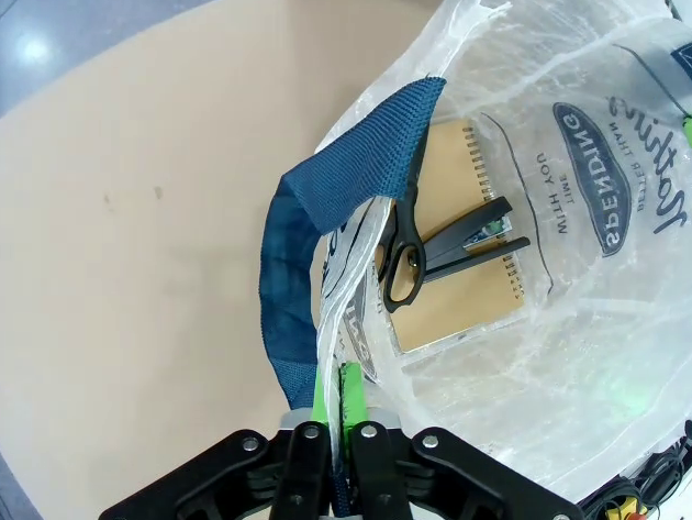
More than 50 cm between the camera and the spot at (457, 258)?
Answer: No.
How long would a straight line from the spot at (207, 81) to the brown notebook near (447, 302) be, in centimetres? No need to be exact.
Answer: About 34 cm.
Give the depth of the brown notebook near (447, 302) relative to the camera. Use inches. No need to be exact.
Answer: About 16 in.
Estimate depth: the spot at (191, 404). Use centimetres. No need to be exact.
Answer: About 37 cm.
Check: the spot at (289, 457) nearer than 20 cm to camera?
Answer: Yes.
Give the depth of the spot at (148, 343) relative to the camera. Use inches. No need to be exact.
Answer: About 14 in.
